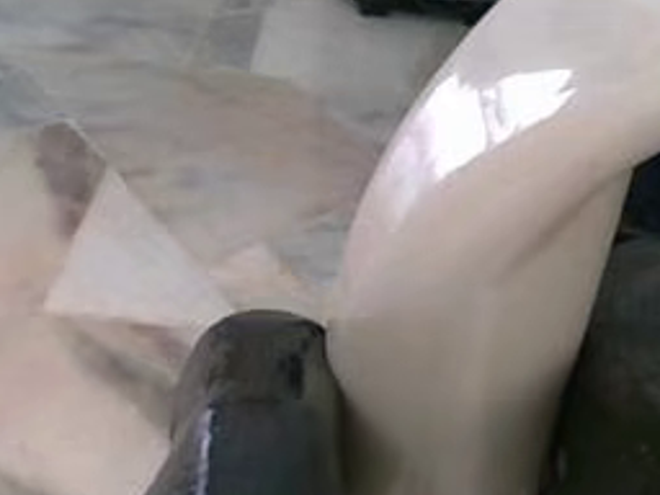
Is point <122, 346> more than 160 centimeters from where the picture was taken? (Y/N) N
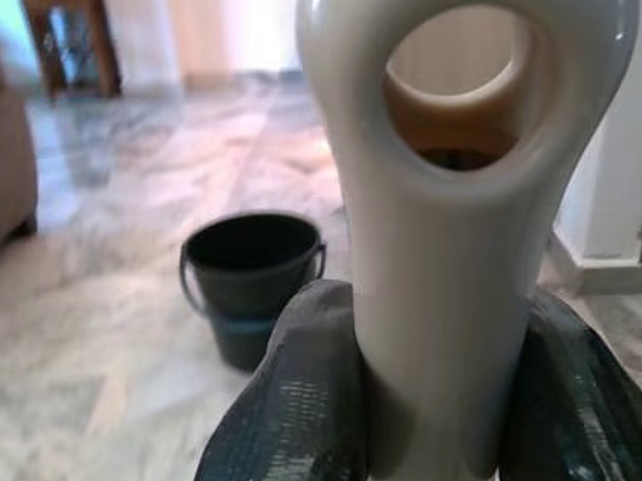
Is point <598, 342> more than 5 centimeters from where the picture was taken? (Y/N) Y
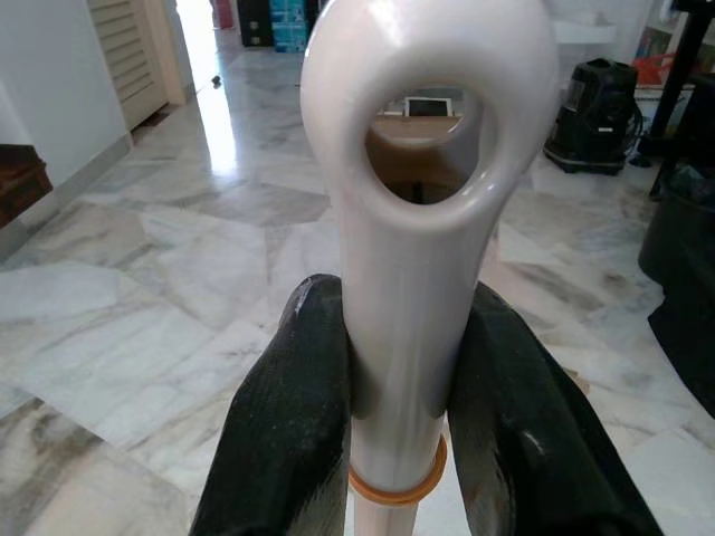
Is point <678, 458> more than 41 centimeters from where the picture was taken? (Y/N) Y
